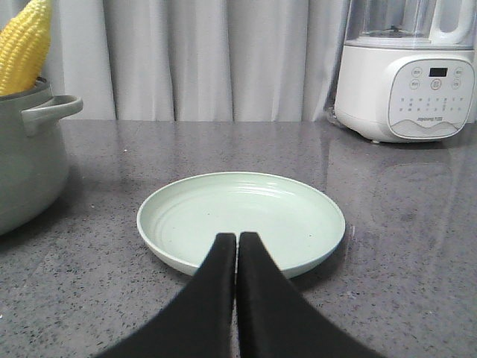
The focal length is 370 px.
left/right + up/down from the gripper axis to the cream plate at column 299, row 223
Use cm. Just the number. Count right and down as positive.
(+6.4, +12.3)
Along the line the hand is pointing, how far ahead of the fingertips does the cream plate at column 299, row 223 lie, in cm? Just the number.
23.7
